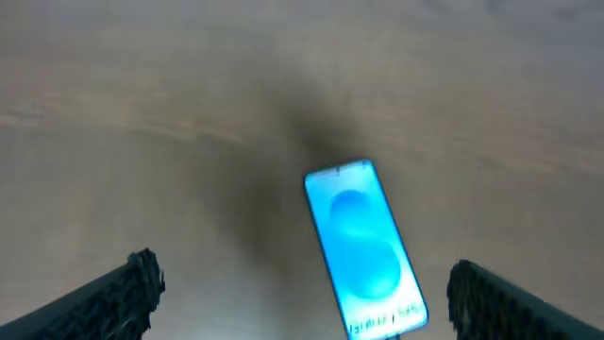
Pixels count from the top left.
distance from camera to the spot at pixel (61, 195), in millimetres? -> Approx. 290 mm.
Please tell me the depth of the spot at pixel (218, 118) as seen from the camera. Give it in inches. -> Approx. 13.0 in.
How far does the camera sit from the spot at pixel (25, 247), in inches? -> Approx. 10.7 in.
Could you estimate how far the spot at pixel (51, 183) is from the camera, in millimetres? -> Approx. 293 mm.
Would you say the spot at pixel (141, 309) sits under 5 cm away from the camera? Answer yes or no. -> No.
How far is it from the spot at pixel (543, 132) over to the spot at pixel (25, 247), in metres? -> Approx. 0.544 m.
